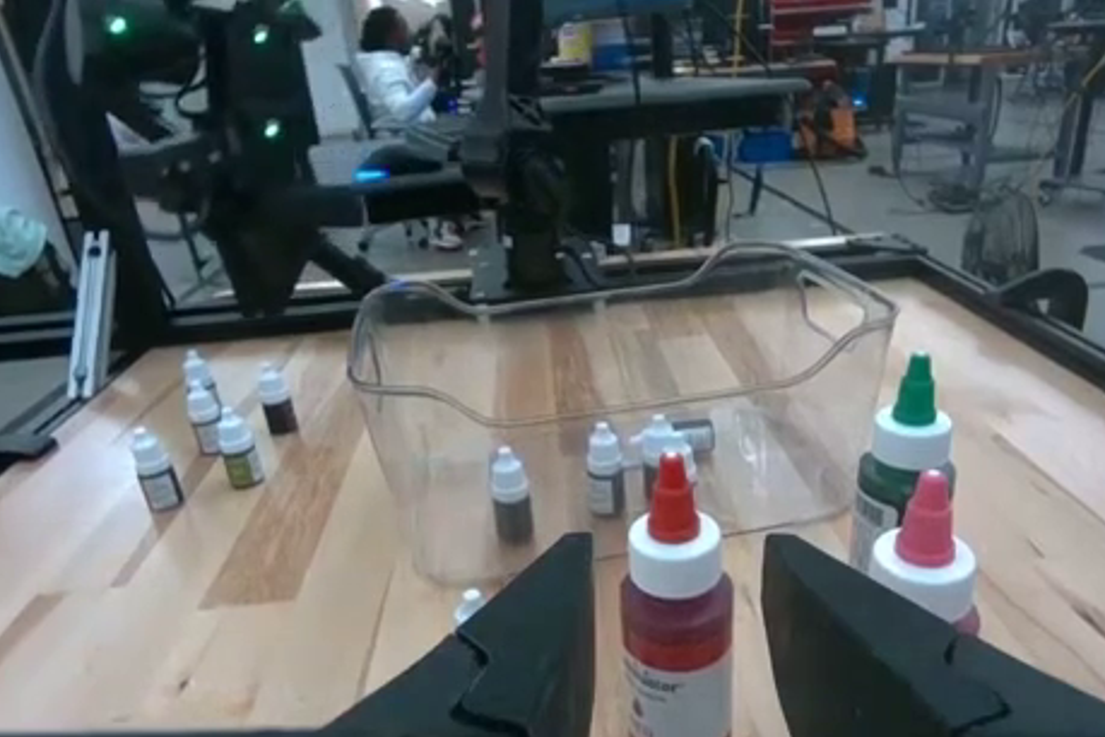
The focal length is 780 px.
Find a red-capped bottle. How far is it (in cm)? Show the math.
Location: (680, 596)
Opposite edges: (624, 626), (730, 626)
Apparent span = 730 − 624 = 106 px
Real span ≈ 3.1 cm
Depth = focal length × real span ÷ apparent span = 780 × 3.1 ÷ 106 = 22.8 cm
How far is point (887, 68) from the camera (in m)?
3.474
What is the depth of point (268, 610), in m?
0.360
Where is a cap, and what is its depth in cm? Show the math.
Location: (925, 540)
Opposite edges: (925, 473), (925, 567)
Apparent span = 567 − 473 = 94 px
Real span ≈ 2.7 cm
Depth = focal length × real span ÷ apparent span = 780 × 2.7 ÷ 94 = 22.4 cm
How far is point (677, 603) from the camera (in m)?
0.221
